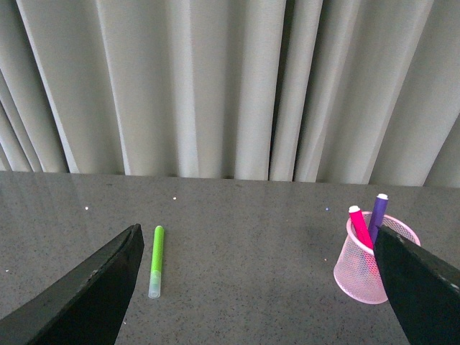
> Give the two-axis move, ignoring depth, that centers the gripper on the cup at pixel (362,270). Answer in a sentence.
The lateral and vertical move bringing the gripper in line with the cup at pixel (362,270) is 0.166 m right and 0.225 m down.
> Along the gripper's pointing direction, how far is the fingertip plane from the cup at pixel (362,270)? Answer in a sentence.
Counting only the direction the gripper points, the cup at pixel (362,270) is ahead of the jaw tips by 0.185 m.
